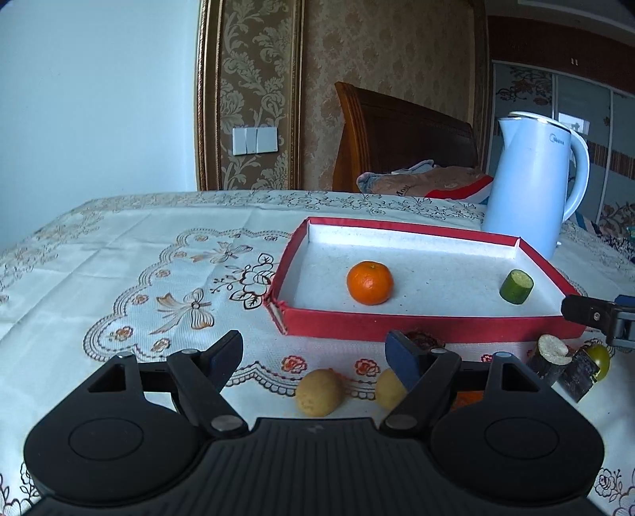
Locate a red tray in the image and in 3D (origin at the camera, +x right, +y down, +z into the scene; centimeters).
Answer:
[397, 322], at (6.1, 4.2, 21.0)

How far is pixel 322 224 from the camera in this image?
1.243 feet

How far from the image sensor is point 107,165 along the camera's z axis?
71.0 centimetres

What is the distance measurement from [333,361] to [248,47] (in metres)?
0.99

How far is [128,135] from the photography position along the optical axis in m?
0.71

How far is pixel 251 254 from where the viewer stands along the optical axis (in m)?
0.36

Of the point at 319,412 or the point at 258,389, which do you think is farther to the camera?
the point at 258,389

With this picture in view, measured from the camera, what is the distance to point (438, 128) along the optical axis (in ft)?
5.62

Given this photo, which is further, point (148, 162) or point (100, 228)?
point (148, 162)

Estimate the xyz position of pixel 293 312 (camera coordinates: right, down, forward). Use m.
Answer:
(-0.015, 0.035, 0.211)

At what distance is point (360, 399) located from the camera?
7.06 inches

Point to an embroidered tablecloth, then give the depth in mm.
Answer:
(119,246), 367 mm

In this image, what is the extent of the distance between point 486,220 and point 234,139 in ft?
2.54

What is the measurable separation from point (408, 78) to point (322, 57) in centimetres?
73.2

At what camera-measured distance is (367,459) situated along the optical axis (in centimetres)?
4.8

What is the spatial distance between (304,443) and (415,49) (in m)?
2.04

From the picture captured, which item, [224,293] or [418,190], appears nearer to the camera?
[224,293]

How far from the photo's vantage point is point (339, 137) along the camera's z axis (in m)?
1.27

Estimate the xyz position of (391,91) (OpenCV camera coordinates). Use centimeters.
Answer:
(42.2, -94.7, 139.8)
